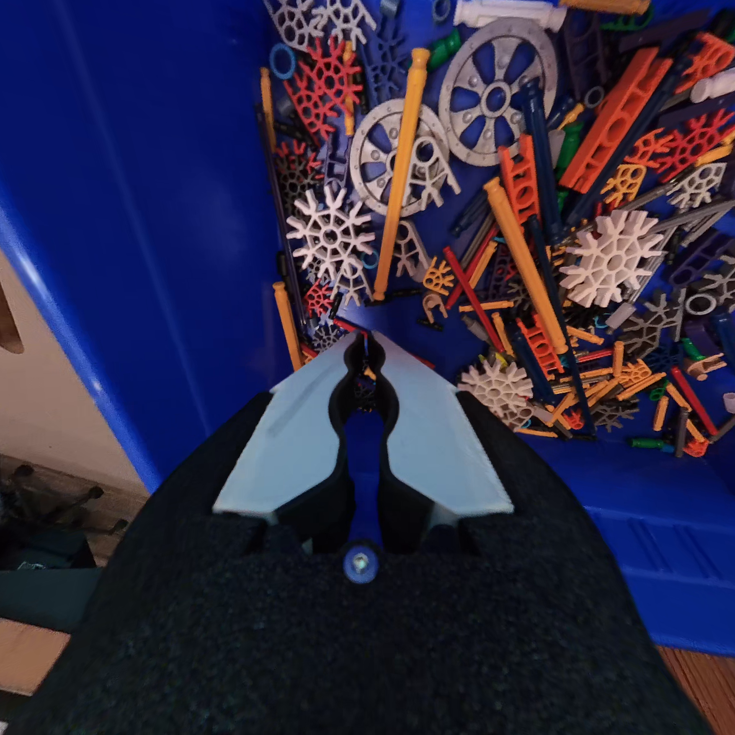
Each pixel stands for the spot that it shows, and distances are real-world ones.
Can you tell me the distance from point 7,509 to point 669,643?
47.0cm

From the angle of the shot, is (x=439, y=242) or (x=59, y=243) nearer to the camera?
(x=59, y=243)

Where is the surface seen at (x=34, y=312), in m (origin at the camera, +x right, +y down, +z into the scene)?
(-0.210, -0.035, 0.194)

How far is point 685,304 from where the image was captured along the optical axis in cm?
13.7

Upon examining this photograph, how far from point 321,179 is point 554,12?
0.09m

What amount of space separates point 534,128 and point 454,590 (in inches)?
5.40

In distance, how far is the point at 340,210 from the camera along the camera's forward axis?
0.426 feet

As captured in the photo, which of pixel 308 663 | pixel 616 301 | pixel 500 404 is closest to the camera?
pixel 308 663

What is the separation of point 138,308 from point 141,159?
3.6cm

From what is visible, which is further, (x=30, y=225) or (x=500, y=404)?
(x=500, y=404)

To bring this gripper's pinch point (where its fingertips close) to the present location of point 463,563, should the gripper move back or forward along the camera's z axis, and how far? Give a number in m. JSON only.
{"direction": "back", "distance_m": 0.100}

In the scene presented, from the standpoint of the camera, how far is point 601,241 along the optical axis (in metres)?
0.12

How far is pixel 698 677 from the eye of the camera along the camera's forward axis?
33.1 centimetres

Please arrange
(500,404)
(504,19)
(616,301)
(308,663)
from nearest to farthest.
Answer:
1. (308,663)
2. (504,19)
3. (616,301)
4. (500,404)

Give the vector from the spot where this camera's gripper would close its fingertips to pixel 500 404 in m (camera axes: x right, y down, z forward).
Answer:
(0.077, 0.037, 0.027)

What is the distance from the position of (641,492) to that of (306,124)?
9.74 inches

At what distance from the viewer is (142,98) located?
0.07 meters

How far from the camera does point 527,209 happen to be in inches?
4.96

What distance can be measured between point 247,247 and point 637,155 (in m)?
0.15

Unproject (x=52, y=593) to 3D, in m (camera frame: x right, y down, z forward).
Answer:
(-0.271, 0.195, 0.265)

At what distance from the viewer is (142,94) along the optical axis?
72 mm

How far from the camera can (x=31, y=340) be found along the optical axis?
0.685 ft

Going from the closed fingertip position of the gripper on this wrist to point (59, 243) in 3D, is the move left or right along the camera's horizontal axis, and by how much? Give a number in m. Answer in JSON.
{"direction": "left", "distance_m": 0.061}

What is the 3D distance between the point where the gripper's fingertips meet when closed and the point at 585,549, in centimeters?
11.4

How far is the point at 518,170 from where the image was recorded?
0.11 meters

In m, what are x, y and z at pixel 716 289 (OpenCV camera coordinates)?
(0.155, -0.034, 0.137)

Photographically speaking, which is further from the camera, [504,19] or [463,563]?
[504,19]
